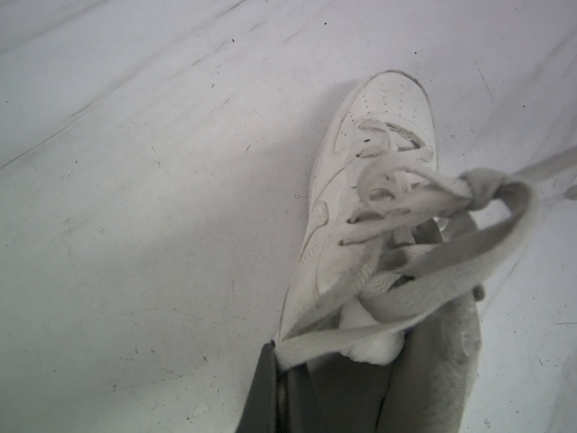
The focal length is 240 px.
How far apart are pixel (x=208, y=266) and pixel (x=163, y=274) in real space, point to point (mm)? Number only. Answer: 32
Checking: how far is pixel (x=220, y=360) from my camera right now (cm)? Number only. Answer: 16.1
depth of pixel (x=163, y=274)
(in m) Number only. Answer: 0.168
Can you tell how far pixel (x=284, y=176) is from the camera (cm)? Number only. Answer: 20.6
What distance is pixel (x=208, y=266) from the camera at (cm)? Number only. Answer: 17.5
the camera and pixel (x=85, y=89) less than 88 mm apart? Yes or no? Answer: No
